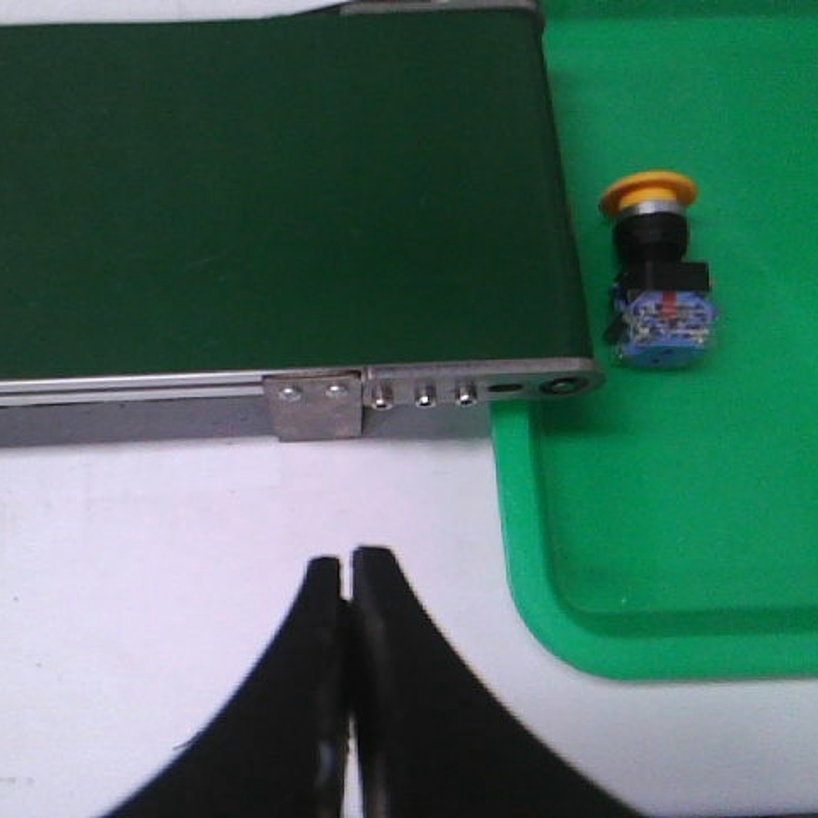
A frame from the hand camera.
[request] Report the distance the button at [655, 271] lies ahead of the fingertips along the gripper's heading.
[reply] Approx. 22.4 cm.
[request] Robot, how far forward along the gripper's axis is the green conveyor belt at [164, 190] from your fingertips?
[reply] Approx. 20.1 cm.
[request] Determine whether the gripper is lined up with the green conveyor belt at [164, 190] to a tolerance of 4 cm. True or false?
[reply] False.
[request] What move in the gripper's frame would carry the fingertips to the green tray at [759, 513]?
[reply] Right: 15.4 cm, then down: 8.7 cm, then forward: 18.9 cm.
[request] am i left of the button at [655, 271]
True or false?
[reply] True.
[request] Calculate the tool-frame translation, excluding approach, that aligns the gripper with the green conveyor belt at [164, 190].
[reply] Left: 6.7 cm, then up: 3.3 cm.
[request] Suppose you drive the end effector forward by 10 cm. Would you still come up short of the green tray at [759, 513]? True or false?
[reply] True.
